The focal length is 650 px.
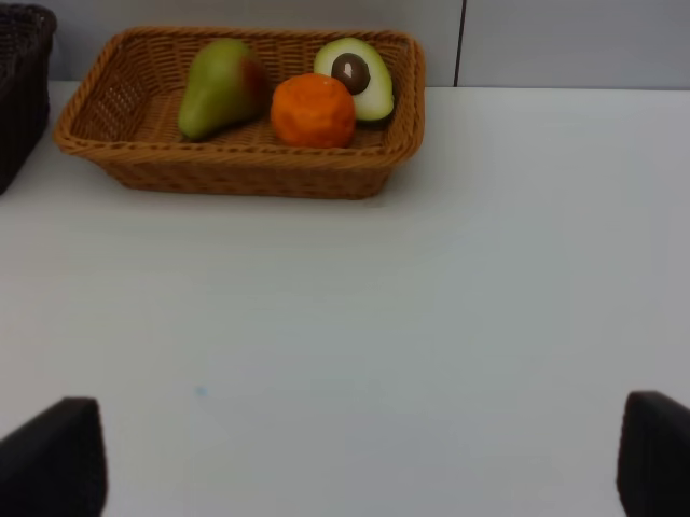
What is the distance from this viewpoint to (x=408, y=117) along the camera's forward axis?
0.532 metres

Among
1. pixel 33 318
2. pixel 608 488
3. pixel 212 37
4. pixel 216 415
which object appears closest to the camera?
pixel 608 488

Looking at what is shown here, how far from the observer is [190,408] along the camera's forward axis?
16.88 inches

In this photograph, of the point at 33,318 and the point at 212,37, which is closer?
the point at 33,318

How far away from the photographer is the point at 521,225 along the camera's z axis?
53.3 cm

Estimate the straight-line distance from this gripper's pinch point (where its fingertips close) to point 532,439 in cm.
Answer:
31.6

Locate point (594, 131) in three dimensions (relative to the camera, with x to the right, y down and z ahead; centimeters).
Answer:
(23.4, -12.2, 61.4)

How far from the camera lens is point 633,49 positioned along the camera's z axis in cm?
62.0

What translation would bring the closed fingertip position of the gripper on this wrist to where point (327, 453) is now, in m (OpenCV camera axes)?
(-0.016, 0.088, 0.284)

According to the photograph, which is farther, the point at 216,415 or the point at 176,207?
the point at 176,207

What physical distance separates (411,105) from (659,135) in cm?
24.5

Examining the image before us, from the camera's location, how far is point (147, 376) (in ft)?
1.466

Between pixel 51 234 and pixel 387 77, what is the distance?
0.321 m

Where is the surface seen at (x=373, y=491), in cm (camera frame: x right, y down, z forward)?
(1.7, 13.5, 38.6)

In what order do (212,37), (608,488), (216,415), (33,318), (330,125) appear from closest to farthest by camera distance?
(608,488), (216,415), (33,318), (330,125), (212,37)

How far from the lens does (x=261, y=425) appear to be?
41.8 centimetres

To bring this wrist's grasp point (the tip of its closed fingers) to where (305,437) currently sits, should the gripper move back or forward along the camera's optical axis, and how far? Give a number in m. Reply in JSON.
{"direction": "forward", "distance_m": 0.292}

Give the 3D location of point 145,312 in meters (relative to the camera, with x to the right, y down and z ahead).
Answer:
(-0.148, 0.038, 0.484)

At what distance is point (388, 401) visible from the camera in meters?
0.427

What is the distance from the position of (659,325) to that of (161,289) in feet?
1.194

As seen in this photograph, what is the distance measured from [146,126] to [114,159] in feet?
0.405

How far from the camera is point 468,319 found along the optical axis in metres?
0.470

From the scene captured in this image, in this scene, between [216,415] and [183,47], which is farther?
[183,47]

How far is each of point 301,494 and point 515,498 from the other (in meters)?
0.125

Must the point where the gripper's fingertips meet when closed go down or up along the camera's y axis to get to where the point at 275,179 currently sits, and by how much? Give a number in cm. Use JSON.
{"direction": "up", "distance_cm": 9.9}

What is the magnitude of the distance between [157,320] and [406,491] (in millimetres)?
218

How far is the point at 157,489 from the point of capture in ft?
1.287
